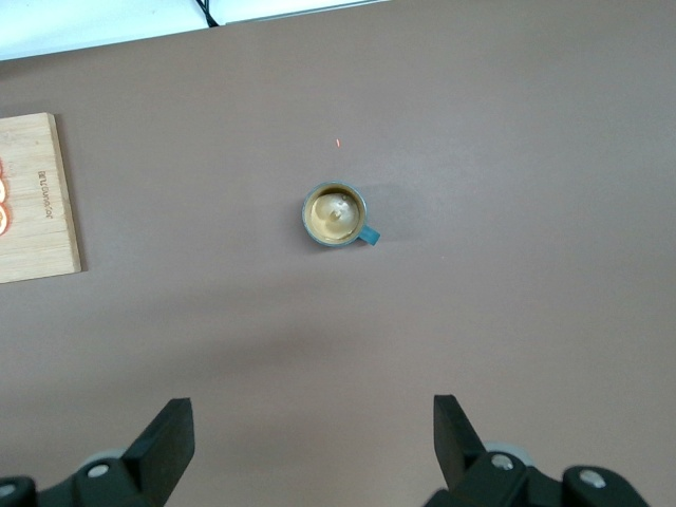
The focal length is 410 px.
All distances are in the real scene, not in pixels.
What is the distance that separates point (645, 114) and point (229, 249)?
2.117ft

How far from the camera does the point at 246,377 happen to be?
24.66 inches

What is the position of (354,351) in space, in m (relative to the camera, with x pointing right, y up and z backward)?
(0.021, -0.146, -0.622)

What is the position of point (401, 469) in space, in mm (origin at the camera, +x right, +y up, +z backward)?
(95, -334, -632)

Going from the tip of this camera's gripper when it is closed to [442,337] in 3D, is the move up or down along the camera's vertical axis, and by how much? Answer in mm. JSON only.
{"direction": "down", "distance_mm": 65}

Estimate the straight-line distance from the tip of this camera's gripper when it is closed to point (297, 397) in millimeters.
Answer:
493

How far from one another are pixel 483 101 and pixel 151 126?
0.491 metres

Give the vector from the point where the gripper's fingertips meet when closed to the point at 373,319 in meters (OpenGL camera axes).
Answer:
(0.060, -0.037, -0.455)

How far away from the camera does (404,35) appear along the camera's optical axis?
0.591 m

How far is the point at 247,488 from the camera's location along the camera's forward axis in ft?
2.093

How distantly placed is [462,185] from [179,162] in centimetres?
42.2

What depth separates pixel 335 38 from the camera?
59.2 cm

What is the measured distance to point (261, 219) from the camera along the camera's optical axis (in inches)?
24.06

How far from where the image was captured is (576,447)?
2.056ft

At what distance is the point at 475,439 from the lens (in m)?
0.118

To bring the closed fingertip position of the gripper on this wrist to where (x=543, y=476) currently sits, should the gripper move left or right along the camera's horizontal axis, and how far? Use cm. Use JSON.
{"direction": "right", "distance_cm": 6.3}

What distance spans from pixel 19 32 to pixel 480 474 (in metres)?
0.776

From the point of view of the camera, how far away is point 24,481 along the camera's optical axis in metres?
0.100

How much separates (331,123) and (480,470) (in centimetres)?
55.9

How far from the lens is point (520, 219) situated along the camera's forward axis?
0.606m

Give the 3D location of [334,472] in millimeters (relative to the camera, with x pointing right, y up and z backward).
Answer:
(-10, -340, -634)

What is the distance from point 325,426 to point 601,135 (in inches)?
23.63
